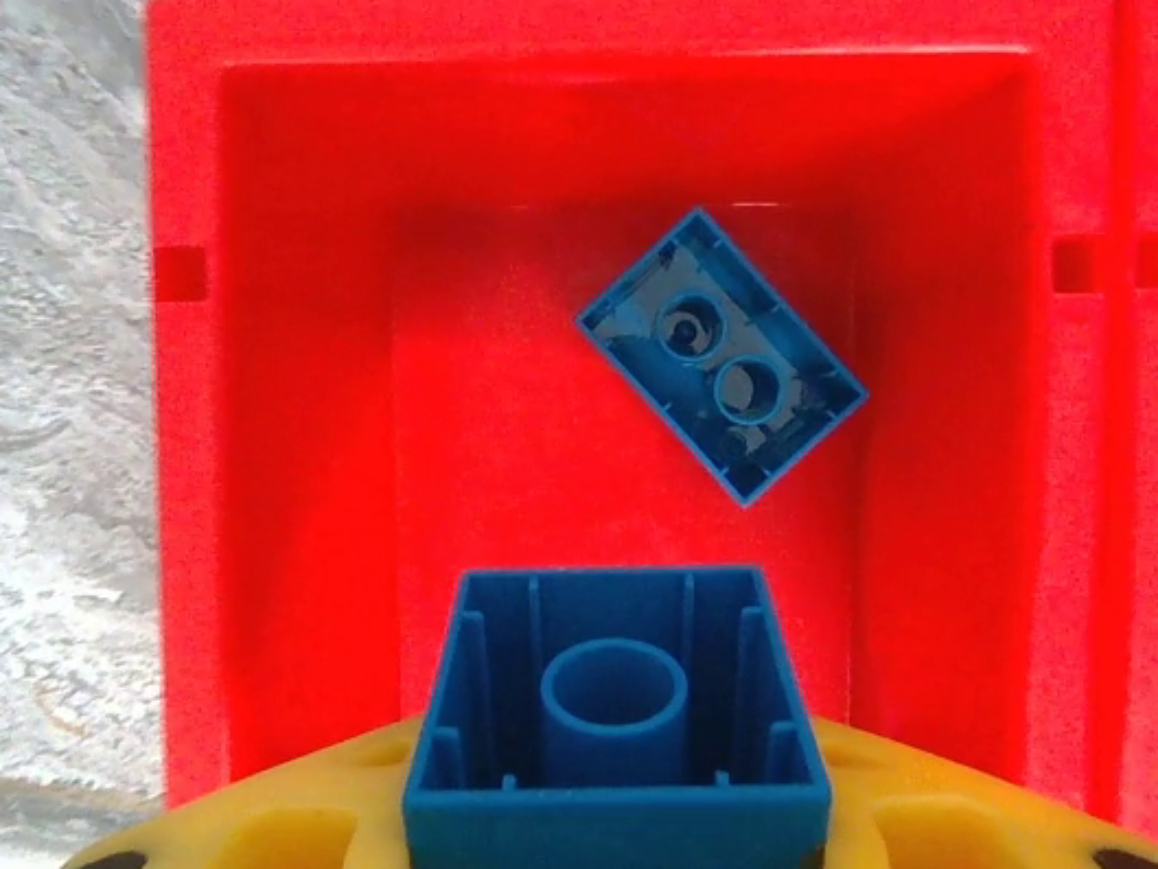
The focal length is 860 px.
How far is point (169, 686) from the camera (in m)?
0.11
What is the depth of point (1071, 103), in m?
0.10
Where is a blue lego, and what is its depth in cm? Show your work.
Position in the image: (620, 793)
Edge pixels: (412, 767), (821, 767)
Apparent size = 821 - 412 = 409 px
True size ≈ 3.2 cm
Depth = focal length · true size / apparent size = 860 · 3.2 / 409 = 6.7 cm
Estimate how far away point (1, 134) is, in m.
0.18
